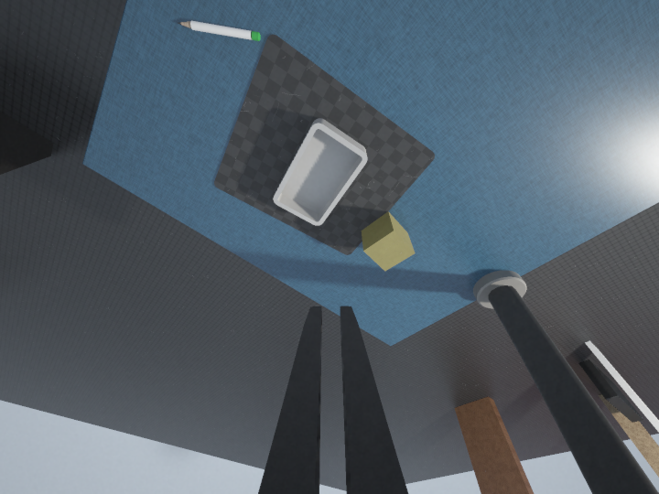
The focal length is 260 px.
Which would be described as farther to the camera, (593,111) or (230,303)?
(230,303)

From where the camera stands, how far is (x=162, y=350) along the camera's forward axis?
209.6 cm

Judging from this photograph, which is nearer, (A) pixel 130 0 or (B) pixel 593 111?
(A) pixel 130 0

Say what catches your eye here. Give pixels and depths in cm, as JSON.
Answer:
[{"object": "pen", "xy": [221, 30], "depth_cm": 29.6}, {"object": "tray", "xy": [320, 173], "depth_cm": 39.6}, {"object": "cube", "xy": [386, 241], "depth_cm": 40.1}]

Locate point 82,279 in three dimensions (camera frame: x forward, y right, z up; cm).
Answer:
(163.1, -153.6, -20.2)

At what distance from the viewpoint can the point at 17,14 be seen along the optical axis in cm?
87.0

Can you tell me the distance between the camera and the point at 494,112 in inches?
13.47

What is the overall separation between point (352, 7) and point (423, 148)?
18.4 cm

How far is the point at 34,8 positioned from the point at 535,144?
4.901 feet

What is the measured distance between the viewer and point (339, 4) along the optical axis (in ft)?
0.936

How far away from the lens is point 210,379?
2353mm

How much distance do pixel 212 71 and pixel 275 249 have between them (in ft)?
0.925

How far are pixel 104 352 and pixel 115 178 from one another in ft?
8.161

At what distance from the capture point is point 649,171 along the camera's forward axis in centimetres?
38.0

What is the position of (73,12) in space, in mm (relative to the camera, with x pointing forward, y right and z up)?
(862, -841, 772)

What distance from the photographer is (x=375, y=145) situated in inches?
14.65

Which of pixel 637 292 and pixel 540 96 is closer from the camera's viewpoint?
pixel 540 96

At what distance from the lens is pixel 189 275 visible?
62.03 inches
